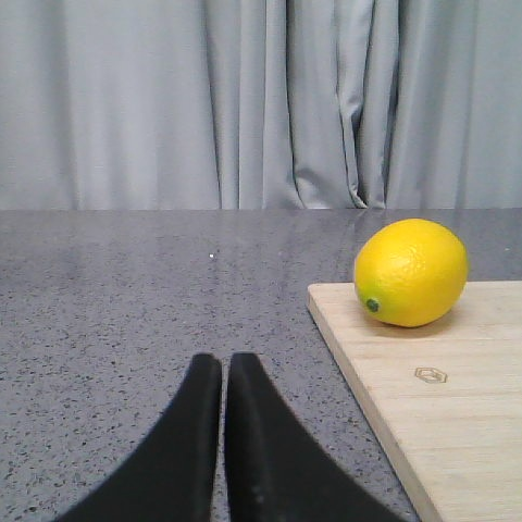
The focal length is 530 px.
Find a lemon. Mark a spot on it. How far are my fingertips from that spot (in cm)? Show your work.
Where the fingertips would meet: at (223, 391), depth ≈ 11.6 cm
Lemon: at (412, 266), depth ≈ 32.9 cm
Ahead = object depth - fingertip depth = 32.9 - 11.6 = 21.3 cm
Right of the fingertips ≈ 11.5 cm
Down from the fingertips ≈ -1.6 cm
Total distance = √(ahead² + right² + down²) = √(21.3² + 11.5² + (-1.6)²) = 24.3 cm
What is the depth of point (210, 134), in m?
0.720
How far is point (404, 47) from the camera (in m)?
0.699
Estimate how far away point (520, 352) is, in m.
0.328
